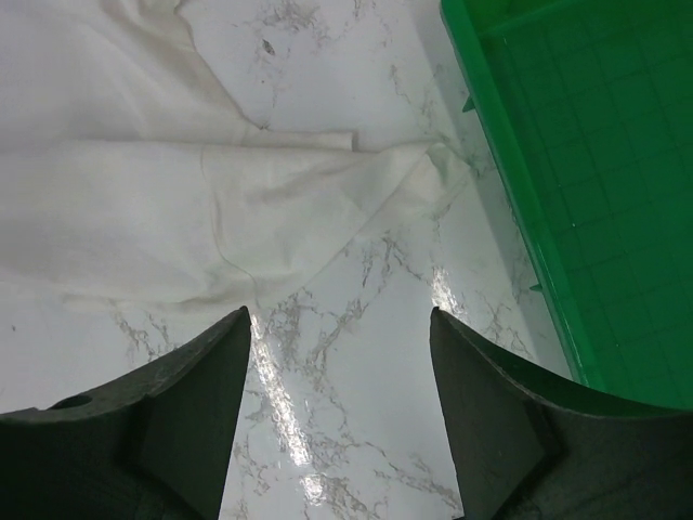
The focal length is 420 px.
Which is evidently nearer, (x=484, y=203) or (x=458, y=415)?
(x=458, y=415)

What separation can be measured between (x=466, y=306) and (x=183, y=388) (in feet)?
0.762

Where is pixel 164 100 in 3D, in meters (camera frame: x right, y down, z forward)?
(-0.134, -0.119, 0.312)

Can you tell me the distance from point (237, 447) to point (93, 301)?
155 millimetres

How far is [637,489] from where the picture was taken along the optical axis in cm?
5.0

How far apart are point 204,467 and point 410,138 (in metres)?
0.247

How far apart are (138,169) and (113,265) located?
75mm

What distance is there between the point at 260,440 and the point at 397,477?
4.01 inches

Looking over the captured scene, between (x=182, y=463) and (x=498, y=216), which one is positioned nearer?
(x=182, y=463)

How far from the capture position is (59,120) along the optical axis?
1.056 ft

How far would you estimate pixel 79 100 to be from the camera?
0.320 meters

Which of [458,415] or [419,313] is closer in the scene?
[458,415]

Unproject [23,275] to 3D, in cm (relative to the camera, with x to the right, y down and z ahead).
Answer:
(-25.1, 1.2, 32.7)

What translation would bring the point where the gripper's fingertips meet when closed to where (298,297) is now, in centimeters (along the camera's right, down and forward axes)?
(-3.1, 0.5, 15.3)

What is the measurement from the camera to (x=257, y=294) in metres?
0.305

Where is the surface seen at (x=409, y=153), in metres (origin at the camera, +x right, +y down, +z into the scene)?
(0.045, -0.074, 0.290)

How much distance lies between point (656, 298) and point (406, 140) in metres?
0.195

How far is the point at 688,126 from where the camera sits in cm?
26.9

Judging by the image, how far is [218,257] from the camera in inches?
12.10

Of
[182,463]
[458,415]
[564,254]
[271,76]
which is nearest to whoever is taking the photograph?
[182,463]

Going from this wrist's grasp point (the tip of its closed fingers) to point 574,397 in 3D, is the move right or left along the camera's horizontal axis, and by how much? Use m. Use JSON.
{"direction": "right", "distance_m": 0.043}

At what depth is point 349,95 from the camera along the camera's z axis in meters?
0.297

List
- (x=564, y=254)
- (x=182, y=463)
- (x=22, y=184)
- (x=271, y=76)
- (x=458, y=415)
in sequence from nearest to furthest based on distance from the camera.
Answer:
(x=182, y=463) < (x=458, y=415) < (x=564, y=254) < (x=271, y=76) < (x=22, y=184)

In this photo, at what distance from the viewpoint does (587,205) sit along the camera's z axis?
27.8 centimetres

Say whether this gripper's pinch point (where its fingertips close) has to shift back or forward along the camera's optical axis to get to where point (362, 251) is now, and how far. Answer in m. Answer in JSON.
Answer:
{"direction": "forward", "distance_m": 0.147}

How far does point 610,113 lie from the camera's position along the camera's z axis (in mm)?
275

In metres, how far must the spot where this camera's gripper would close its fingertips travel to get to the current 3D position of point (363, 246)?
0.151
